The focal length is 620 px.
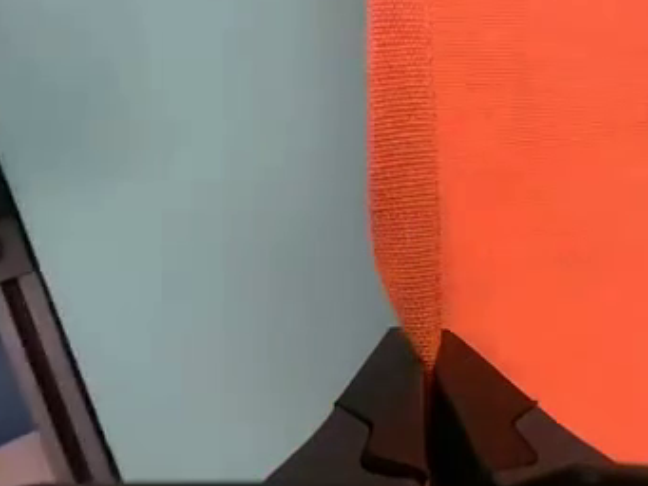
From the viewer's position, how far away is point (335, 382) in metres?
0.16

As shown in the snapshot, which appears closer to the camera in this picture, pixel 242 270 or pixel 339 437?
pixel 339 437

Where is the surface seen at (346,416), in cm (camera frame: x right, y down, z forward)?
(0.3, 2.0, 7.2)

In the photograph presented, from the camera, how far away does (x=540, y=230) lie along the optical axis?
147 millimetres

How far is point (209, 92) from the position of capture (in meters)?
0.16

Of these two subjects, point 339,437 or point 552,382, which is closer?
point 339,437

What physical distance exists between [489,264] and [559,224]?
0.02 m

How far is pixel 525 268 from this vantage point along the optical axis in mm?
148

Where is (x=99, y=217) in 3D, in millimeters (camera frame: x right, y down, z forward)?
(-61, -7, 174)

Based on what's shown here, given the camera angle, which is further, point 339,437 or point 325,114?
point 325,114

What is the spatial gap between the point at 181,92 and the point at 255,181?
30mm

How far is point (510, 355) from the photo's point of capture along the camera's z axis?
5.89 inches

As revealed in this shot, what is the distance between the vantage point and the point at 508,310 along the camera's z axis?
0.489 ft

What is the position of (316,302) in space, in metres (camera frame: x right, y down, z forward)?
(-0.002, 0.016, 0.164)

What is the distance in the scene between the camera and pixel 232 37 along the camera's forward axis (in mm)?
159

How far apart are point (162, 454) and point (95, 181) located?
0.08 m

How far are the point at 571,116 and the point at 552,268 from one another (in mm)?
37

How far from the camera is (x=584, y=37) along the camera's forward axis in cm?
14.3

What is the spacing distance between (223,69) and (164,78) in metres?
0.02

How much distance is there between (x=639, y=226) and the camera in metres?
0.14

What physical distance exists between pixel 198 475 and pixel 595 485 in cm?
15.1
